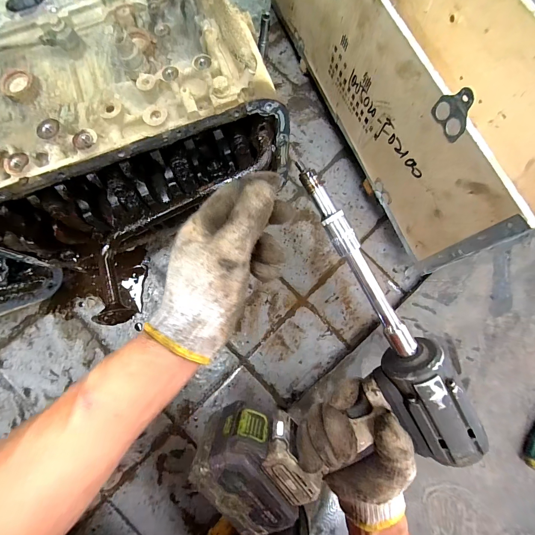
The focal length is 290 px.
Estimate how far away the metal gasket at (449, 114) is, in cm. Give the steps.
Opposite edges: (452, 94), (452, 142)
Real size ≈ 5.3 cm
Apparent size = 142 - 94 = 48 px
Depth = focal length × real size / apparent size = 290 × 5.3 / 48 = 32.0 cm
